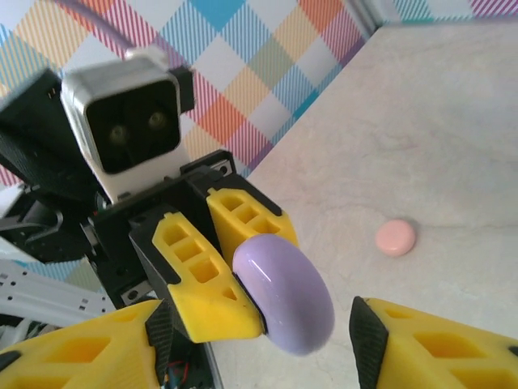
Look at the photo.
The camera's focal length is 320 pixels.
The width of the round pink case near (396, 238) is 0.049 m.
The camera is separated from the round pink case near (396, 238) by 0.400 m.
